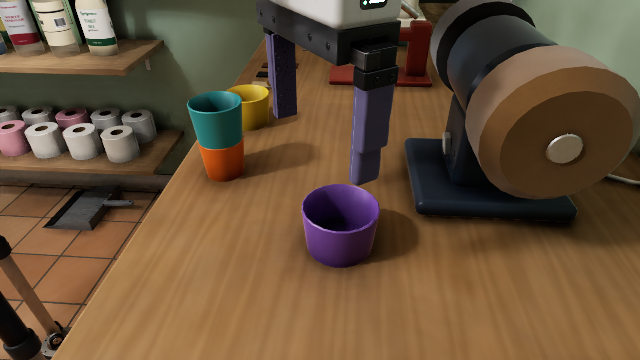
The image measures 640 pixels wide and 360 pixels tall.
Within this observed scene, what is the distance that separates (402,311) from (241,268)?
143 mm

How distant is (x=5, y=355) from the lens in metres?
1.145

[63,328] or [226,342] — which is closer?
[226,342]

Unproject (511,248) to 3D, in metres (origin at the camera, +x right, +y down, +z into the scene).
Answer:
(0.180, 0.064, 0.377)

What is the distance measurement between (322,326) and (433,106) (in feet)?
1.426

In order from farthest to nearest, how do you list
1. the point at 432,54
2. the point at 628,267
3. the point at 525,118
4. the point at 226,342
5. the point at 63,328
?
the point at 63,328 → the point at 432,54 → the point at 628,267 → the point at 226,342 → the point at 525,118

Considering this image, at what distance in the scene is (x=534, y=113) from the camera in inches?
10.60

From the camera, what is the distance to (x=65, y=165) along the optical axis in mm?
1412

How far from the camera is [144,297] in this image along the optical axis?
0.331 m

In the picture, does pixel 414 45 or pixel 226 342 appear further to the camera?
pixel 414 45

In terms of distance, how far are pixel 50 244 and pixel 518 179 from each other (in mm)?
1699

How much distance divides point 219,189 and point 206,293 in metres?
0.147

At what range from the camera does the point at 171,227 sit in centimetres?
40.1

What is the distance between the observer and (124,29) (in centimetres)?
140.5

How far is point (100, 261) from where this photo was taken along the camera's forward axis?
1441 mm

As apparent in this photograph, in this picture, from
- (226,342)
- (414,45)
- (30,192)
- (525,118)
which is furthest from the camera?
(30,192)

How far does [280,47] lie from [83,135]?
132.8 cm

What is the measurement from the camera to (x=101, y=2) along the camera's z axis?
3.915 feet

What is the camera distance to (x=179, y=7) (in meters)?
1.348

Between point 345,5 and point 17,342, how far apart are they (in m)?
0.826

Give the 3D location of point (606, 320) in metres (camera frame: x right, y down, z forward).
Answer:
(0.223, 0.110, 0.312)

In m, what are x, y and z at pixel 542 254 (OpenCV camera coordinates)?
(0.206, 0.069, 0.370)

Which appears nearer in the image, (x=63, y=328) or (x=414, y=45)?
(x=414, y=45)
